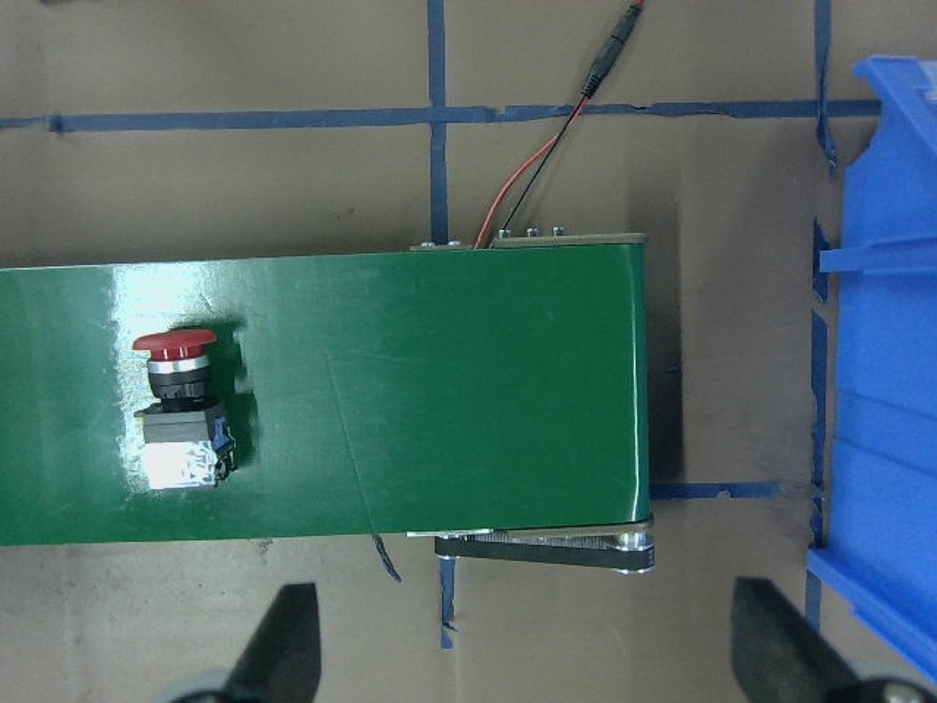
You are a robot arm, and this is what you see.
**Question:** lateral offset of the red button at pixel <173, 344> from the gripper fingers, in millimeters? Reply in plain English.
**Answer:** To line the gripper up with the red button at pixel <173, 344>, it needs to move 165 millimeters to the left.

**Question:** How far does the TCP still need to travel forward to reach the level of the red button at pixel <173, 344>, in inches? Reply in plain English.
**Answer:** Along the gripper's pointing direction, the red button at pixel <173, 344> lies ahead of the fingertips by 7.6 inches.

